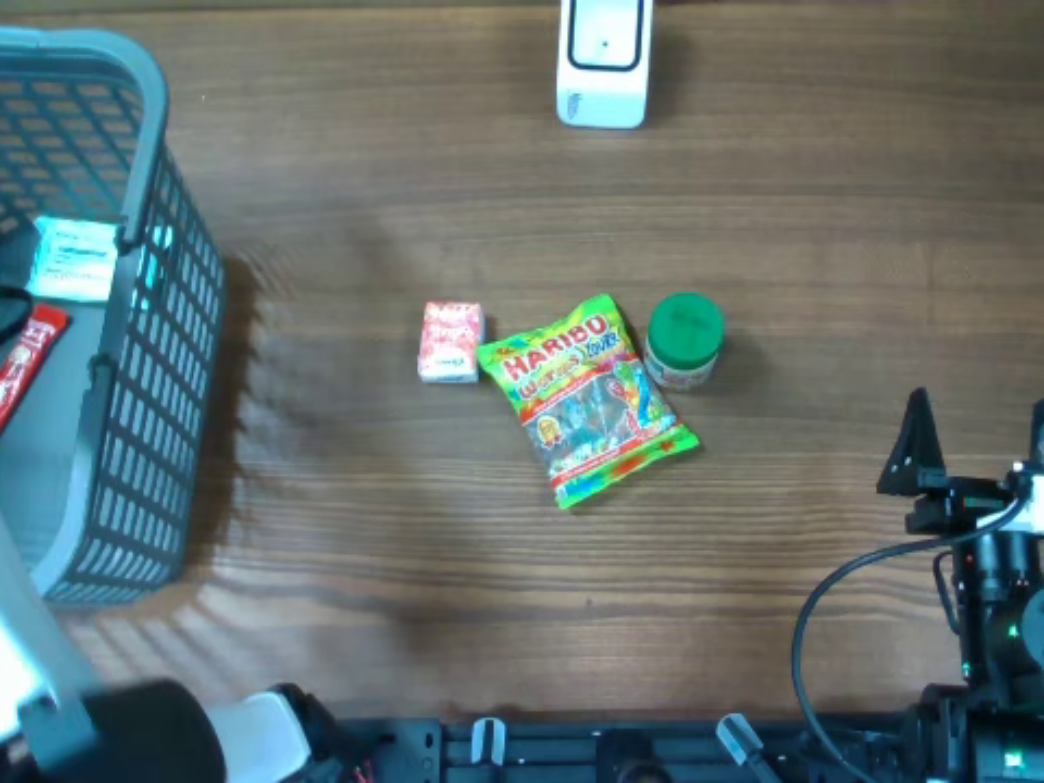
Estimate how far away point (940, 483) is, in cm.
68.0
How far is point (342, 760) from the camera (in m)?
0.73
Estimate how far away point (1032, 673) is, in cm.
59.4
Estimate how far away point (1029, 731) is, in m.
0.64
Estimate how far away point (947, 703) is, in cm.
66.7
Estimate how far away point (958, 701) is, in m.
0.65
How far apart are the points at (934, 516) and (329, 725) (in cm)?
45.6
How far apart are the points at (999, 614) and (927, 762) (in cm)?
15.5
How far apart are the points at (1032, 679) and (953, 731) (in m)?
0.07
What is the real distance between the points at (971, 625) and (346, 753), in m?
0.45
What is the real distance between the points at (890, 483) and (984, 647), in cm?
12.5
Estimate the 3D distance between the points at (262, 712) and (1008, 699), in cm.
47.6
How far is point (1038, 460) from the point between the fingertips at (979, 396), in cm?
6.6
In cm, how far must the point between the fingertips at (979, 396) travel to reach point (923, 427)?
7.0
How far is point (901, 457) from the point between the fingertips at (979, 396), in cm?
7.6
